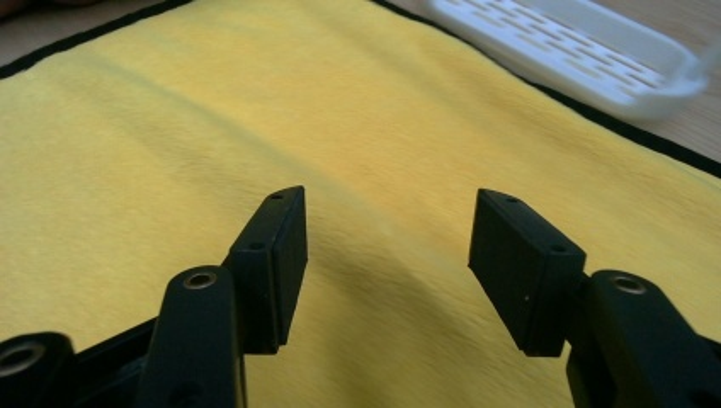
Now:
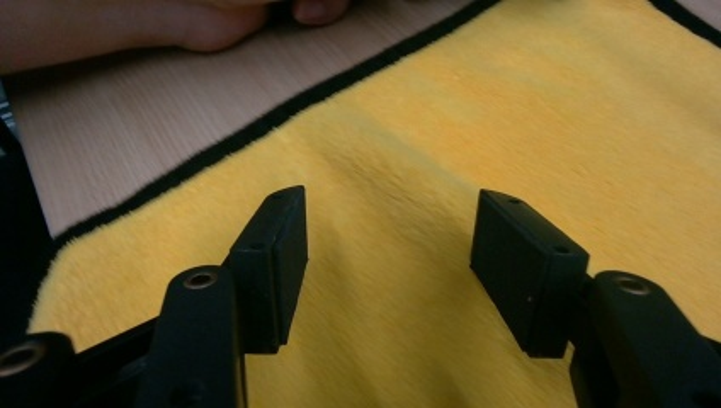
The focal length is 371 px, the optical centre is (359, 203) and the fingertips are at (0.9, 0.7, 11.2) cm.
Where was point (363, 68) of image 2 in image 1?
[106, 27]
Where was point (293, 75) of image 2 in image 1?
[46, 35]
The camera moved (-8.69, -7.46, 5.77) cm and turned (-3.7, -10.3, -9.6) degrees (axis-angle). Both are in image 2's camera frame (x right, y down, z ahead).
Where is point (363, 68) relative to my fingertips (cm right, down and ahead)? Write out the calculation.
Match in image 1: (106, 27)
Lens distortion: small
Corrected for the turn = (106, 27) rotated by (3.7, 10.3, 9.6) degrees = (218, -18)
Shift in x = 218 - 363 = -145 px
Pixels from centre = 218 - 359 = -141 px
Depth = (focal length * move right - pixels from centre * move ahead) / shift = (371 * (-8.69) - (-141) * 5.77) / (-145) = (-3223.99 - (-813.57)) / (-145) = -2410.42 / (-145) = 16.6 cm
Right of the camera = (x - centre x) * depth / focal length = (363 - 359) * 16.6 / 371 = 0.2 cm
Down from the camera = (y - centre y) * depth / focal length = (68 - 203) * 16.6 / 371 = -6.0 cm
From the fingertips = (right, down, depth) - fingertips = (0.2, -6.0, 16.6) - (0.9, 0.7, 11.2) = (-0.7, -6.7, 5.4) cm
Would closing now pinch that exact spot? no
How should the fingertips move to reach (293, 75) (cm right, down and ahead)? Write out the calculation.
Match in image 1: (46, 35)
Lens distortion: small
Corrected for the turn = (46, 35) rotated by (3.7, 10.3, 9.6) degrees = (168, -14)
Shift in x = 168 - 293 = -125 px
Pixels from centre = 168 - 359 = -191 px
Depth = (focal length * move right - pixels from centre * move ahead) / shift = (371 * (-8.69) - (-191) * 5.77) / (-125) = (-3223.99 - (-1102.07)) / (-125) = -2121.92 / (-125) = 17.0 cm
Right of the camera = (x - centre x) * depth / focal length = (293 - 359) * 17.0 / 371 = -3.0 cm
Down from the camera = (y - centre y) * depth / focal length = (75 - 203) * 17.0 / 371 = -5.9 cm
From the fingertips = (right, down, depth) - fingertips = (-3.0, -5.9, 17.0) - (0.9, 0.7, 11.2) = (-3.9, -6.6, 5.8) cm
Would closing now pinch that exact spot? no
